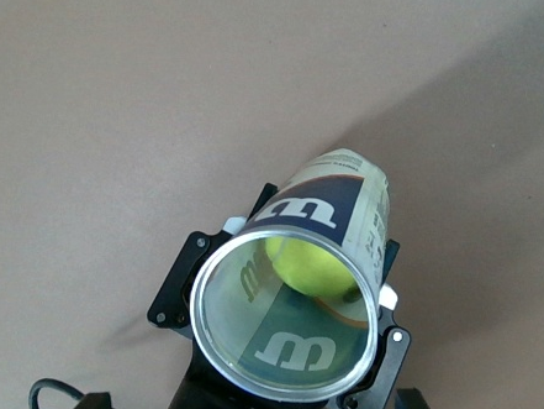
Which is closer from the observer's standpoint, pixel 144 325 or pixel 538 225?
pixel 538 225

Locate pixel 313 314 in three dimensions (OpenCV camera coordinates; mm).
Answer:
(20, 53, 229)

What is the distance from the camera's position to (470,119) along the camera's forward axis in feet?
1.12

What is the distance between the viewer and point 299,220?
0.18m

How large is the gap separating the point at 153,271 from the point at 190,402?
233 mm

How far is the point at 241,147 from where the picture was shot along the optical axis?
1.264 feet

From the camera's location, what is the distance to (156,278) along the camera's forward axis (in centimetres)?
44.1

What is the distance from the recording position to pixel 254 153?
38.4cm

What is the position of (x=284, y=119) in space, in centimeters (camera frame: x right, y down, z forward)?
(1.0, -6.5, 37.1)

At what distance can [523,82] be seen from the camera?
32.6cm

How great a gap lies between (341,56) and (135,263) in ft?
0.84

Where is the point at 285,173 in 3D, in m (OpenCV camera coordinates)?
(0.011, -0.024, 0.383)

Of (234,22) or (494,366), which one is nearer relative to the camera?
(234,22)

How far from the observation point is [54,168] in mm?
429

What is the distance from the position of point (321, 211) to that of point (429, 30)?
20.4cm

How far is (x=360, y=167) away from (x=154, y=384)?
0.33m

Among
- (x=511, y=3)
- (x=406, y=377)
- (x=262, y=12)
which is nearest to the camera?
(x=511, y=3)

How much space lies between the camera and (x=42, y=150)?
426mm

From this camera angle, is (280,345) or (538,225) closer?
(280,345)

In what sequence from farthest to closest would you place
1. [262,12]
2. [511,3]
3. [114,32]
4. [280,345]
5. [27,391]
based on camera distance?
[27,391], [114,32], [262,12], [511,3], [280,345]

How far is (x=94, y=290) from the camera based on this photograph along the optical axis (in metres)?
0.46

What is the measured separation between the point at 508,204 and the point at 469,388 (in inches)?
6.72

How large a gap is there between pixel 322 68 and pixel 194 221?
6.55 inches
